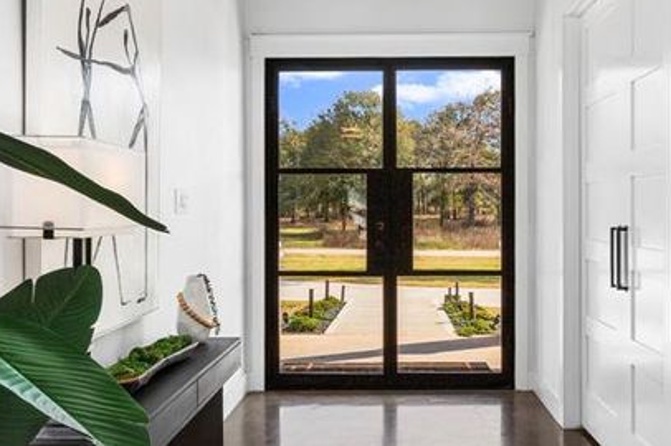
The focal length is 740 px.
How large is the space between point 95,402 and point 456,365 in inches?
175

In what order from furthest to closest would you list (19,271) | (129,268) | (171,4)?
1. (171,4)
2. (129,268)
3. (19,271)

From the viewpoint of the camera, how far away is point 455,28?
4897mm

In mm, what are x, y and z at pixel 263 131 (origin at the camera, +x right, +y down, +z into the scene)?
(-470, -617, 5009)

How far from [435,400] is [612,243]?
70.5 inches

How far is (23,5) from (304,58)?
303 cm

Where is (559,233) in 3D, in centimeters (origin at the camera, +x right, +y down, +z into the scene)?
(128, 6, 411)

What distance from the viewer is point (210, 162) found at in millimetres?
4078

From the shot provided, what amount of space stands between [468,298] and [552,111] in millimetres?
1438

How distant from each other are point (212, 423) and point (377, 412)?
1.73 metres

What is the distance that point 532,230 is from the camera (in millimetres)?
4872

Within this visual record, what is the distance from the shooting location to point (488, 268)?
4992mm

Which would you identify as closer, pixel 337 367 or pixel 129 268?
pixel 129 268

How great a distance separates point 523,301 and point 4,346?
4.44 m

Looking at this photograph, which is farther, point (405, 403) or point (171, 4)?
point (405, 403)

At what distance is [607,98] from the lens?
11.5 ft

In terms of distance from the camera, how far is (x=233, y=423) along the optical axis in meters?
4.26

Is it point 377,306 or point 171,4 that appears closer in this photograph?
point 171,4

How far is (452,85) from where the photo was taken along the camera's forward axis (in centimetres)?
497

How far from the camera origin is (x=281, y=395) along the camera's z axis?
16.2 ft

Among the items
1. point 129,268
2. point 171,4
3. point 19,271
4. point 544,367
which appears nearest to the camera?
point 19,271

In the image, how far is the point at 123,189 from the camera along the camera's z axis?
2.07 metres

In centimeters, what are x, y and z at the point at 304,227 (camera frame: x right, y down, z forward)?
(-20, 3, 506)
